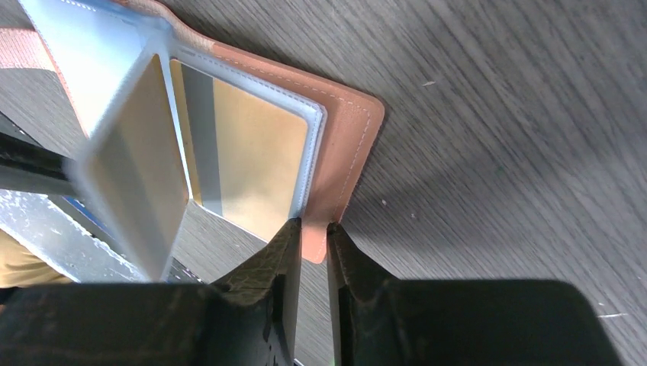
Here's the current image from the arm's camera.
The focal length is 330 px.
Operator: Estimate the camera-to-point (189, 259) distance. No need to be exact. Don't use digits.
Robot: eleven inches
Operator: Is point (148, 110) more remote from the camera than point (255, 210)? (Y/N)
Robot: N
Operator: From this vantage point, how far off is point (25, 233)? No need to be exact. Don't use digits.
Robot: twenty-one inches
